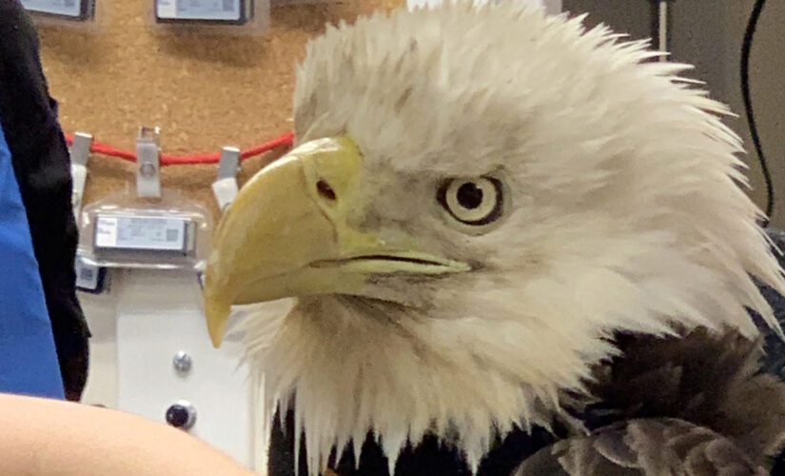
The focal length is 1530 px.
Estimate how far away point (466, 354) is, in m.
0.423
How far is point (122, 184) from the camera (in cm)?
73.4
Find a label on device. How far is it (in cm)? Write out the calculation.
Location: (141, 233)
Edge pixels: (95, 231), (186, 234)
Apparent size = sqrt((186 - 95)**2 + (234 - 231)**2) = 91 px
Actual size ~ 4.3 cm
Distance = focal length * actual size / apparent size = 1530 * 4.3 / 91 = 72.3 cm
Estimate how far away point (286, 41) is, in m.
0.723
